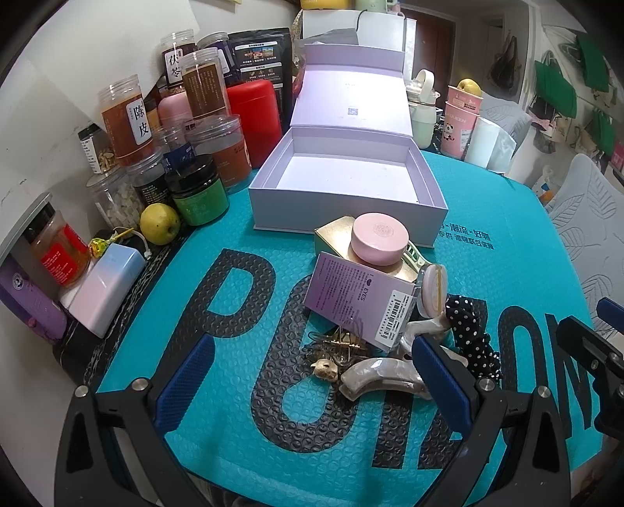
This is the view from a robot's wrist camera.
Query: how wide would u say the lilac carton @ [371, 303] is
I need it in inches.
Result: about 1.9 in
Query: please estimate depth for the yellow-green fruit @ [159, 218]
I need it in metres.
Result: about 0.253 m
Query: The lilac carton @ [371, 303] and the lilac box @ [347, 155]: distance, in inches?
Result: about 13.3 in
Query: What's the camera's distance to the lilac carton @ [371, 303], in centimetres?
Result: about 16.6 cm
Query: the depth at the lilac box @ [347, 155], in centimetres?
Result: about 41.2 cm
